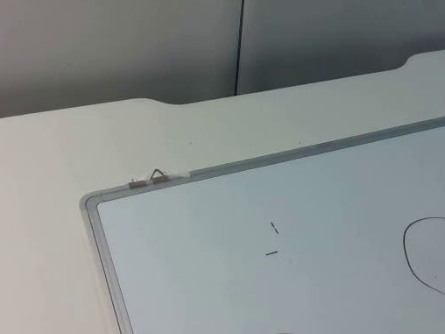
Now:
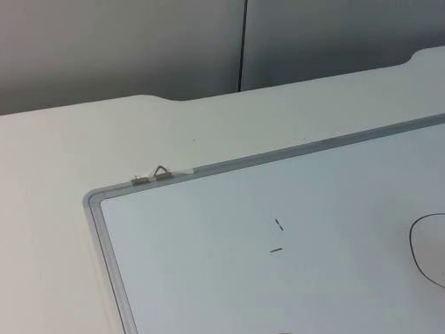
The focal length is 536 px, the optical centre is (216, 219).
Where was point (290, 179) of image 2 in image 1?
[286, 183]
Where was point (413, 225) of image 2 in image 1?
[407, 230]
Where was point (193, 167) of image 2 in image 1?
[189, 171]
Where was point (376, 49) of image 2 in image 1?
[371, 53]
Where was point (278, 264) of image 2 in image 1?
[273, 267]
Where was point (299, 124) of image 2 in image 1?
[295, 127]
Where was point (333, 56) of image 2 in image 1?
[329, 60]
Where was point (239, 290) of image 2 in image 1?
[235, 294]
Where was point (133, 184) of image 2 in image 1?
[130, 187]
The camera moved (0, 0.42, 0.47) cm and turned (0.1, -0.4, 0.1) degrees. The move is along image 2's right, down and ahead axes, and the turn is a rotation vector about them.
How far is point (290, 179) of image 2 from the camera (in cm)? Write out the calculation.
In image 1: (286, 183)
Lens distortion: small
Corrected for the turn = (286, 183) rotated by (-0.1, 0.4, -0.1) degrees = (290, 184)
Parallax in y = 184 − 179 = 5 px, too small to triangulate
Depth ≈ 60.0 cm
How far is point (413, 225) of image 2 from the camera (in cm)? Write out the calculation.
In image 1: (407, 230)
Lens distortion: small
Corrected for the turn = (407, 230) rotated by (-0.1, 0.4, -0.1) degrees = (411, 231)
Parallax in y = 231 − 225 = 6 px, too small to triangulate
Depth ≈ 55.4 cm
